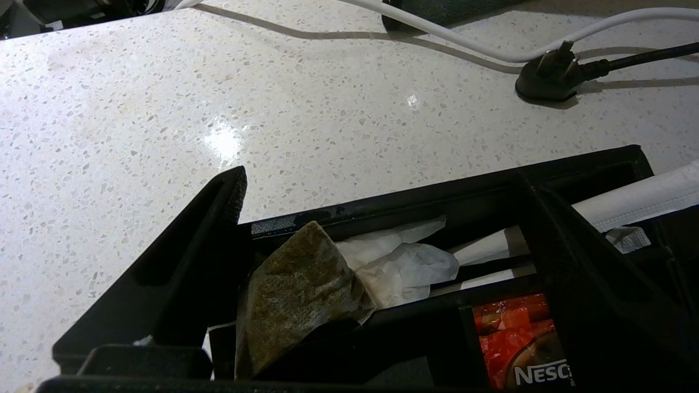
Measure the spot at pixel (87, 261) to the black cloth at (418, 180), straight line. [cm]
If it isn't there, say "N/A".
N/A
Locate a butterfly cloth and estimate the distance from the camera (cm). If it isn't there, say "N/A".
N/A
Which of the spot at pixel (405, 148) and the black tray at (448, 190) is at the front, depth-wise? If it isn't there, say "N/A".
Closer: the black tray at (448, 190)
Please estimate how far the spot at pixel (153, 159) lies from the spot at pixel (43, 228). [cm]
It comes to 7.3 centimetres.
